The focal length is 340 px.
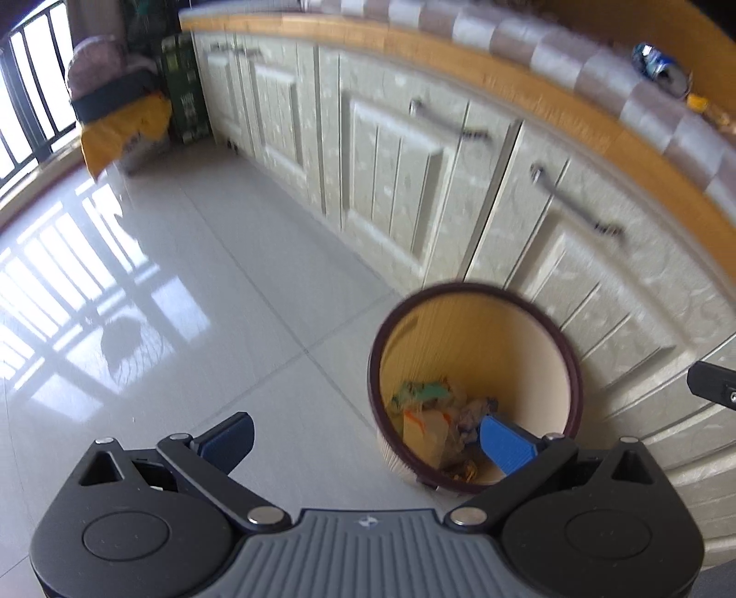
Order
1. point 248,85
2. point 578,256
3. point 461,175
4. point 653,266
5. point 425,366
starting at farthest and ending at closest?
point 248,85 > point 425,366 > point 461,175 > point 578,256 > point 653,266

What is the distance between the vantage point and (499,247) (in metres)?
0.39

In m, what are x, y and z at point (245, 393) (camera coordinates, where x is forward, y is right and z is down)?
(0.591, -0.221, 0.106)

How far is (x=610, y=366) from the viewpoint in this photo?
0.33 meters

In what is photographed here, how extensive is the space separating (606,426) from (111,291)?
1.07 m

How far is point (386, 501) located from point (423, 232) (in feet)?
1.40

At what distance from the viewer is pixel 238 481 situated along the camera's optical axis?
51.3 cm

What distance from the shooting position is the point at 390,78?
340 mm

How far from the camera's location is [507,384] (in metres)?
0.48

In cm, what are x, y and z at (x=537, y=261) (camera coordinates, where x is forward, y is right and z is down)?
(35.2, 19.5, -8.5)

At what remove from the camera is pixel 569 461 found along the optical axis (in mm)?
79

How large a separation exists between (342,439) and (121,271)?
2.401ft

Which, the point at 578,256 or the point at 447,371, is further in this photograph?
the point at 447,371

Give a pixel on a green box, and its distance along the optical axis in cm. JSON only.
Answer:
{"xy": [184, 92], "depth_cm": 85.7}

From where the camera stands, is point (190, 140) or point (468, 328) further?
point (190, 140)

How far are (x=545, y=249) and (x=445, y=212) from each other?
0.15 meters

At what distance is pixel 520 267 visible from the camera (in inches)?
14.99

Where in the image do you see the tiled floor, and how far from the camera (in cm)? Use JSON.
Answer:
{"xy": [184, 276], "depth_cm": 72.3}

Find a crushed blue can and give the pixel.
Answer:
(658, 65)

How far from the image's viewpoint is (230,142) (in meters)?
0.95
